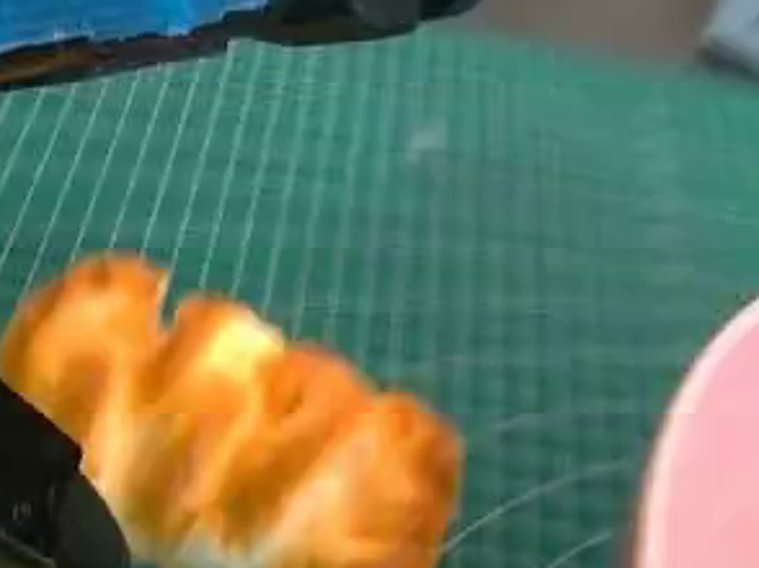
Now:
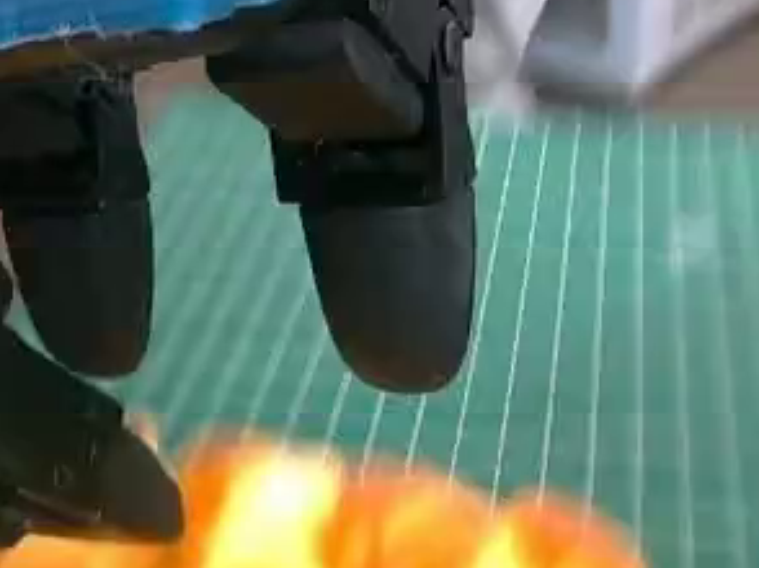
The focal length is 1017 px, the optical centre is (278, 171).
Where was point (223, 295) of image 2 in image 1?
[37, 176]
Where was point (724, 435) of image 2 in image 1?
[428, 319]
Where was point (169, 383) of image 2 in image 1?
out of view
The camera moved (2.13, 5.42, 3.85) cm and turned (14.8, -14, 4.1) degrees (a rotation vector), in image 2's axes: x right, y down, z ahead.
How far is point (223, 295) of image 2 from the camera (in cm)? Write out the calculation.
Same point in image 1: (37, 176)
Lens distortion: small
Corrected for the turn = (37, 176) rotated by (-14.8, 14, -4.1) degrees = (297, 451)
Parallax in y = 451 − 295 = 156 px
Pixels from centre = 451 − 171 = 280 px
Depth = (focal length × move down − pixels from centre × move ahead) / parallax = (1017 × 5.42 − 280 × 3.85) / 156 = (5512.14 − 1078) / 156 = 4434.14 / 156 = 28.4 cm
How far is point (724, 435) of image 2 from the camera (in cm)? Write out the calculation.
Same point in image 1: (428, 319)
Lens distortion: small
Corrected for the turn = (428, 319) rotated by (-14.8, 14, -4.1) degrees = (744, 605)
Parallax in y = 605 − 435 = 170 px
Pixels from centre = 605 − 171 = 434 px
Depth = (focal length × move down − pixels from centre × move ahead) / parallax = (1017 × 5.42 − 434 × 3.85) / 170 = (5512.14 − 1670.9) / 170 = 3841.24 / 170 = 22.6 cm
